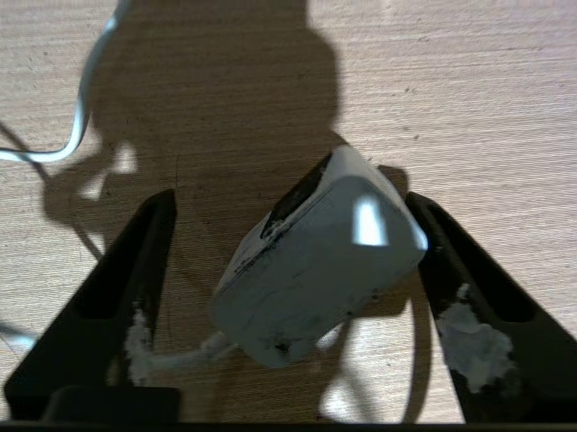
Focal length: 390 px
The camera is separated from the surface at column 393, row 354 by 6.0 inches.
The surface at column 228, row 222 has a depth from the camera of 5.5 inches.
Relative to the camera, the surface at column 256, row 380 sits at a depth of 5.7 inches.
